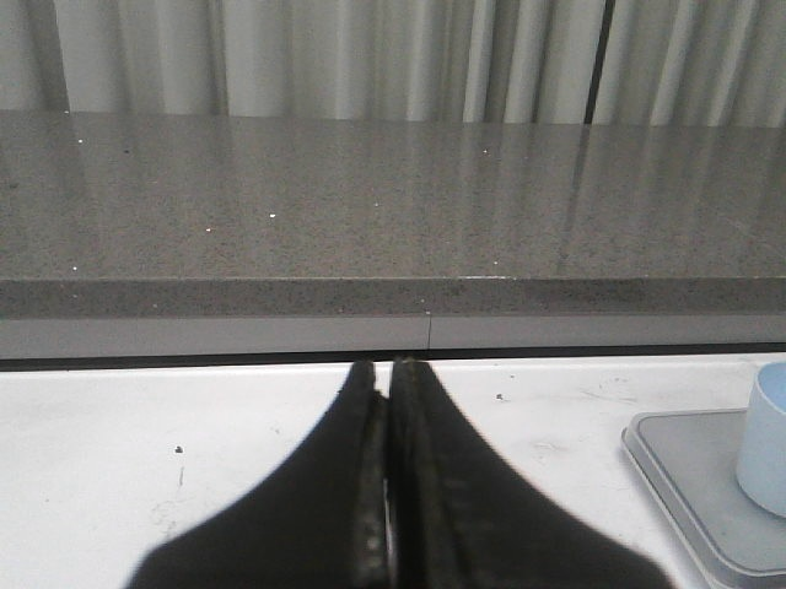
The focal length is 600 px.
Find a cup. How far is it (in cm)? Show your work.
Location: (763, 453)
Edge pixels: (761, 368), (761, 506)
Size in pixels = 506 − 368 = 138 px
True size ≈ 9.0 cm
Distance = focal length × true size / size in pixels = 600 × 9.0 / 138 = 39.1 cm
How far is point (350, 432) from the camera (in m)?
0.092
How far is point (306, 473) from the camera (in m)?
0.078
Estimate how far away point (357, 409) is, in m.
0.101
